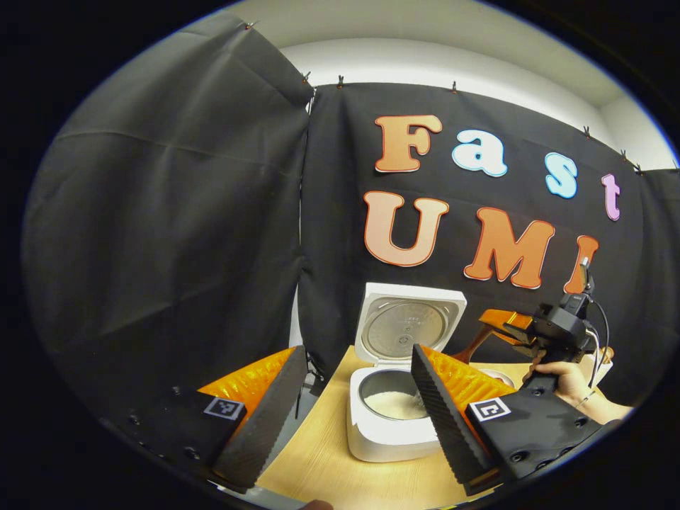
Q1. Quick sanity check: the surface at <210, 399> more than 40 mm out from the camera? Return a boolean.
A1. True

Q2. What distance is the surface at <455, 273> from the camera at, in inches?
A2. It's roughly 31.1 in from the lens.

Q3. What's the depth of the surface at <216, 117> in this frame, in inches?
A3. I'd estimate 17.1 in.

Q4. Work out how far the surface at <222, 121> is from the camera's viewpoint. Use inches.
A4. 18.1 in from the camera.

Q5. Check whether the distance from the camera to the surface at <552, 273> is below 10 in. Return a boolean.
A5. False

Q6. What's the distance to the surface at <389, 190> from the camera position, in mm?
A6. It's about 852 mm away.

